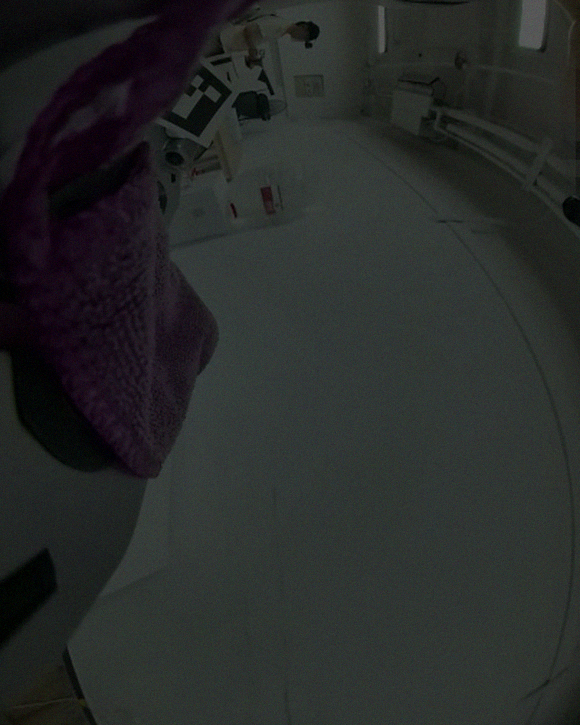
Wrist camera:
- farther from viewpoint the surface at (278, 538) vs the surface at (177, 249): the surface at (177, 249)
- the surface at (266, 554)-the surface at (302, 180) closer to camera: the surface at (266, 554)
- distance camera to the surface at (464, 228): 0.977 m
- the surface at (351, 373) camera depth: 0.690 m
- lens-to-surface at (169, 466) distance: 0.574 m
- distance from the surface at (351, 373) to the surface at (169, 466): 0.642 m
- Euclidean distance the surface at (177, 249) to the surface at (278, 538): 1.432 m
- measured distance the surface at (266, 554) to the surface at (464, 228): 1.815 m
